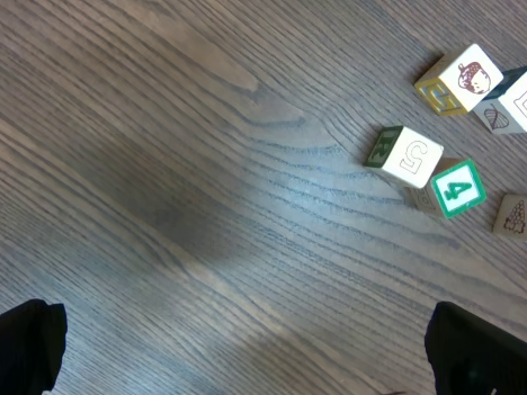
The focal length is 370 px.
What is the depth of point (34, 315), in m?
0.091
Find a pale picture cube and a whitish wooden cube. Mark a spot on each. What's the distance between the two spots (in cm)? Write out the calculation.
Pale picture cube: pixel (404, 156), depth: about 22.6 cm
Whitish wooden cube: pixel (464, 74), depth: about 22.2 cm
Difference in the image plane: about 6.2 cm
Depth difference = 22.6 - 22.2 = 0.4 cm
Distance = sqrt(difference in the image plane^2 + depth difference^2) = sqrt(6.2^2 + 0.4^2) = 6.2 cm
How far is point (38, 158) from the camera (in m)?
0.243
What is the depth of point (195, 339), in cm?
26.3
